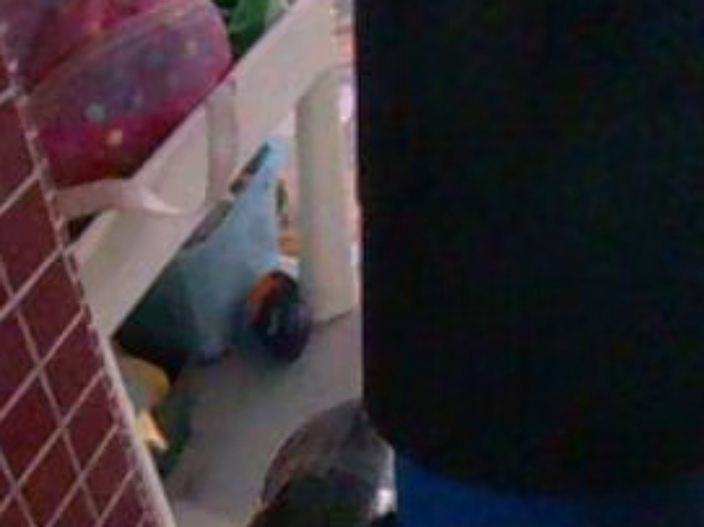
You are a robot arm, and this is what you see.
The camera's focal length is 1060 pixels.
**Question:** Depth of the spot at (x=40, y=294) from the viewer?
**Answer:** That's 576 millimetres.

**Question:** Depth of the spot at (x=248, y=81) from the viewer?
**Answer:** That's 868 millimetres.

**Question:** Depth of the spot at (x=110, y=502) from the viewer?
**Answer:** That's 700 millimetres.

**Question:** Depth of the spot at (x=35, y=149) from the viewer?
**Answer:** That's 549 millimetres.

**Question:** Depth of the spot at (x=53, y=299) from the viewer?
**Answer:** That's 592 millimetres.

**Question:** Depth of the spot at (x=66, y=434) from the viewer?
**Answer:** That's 629 millimetres.

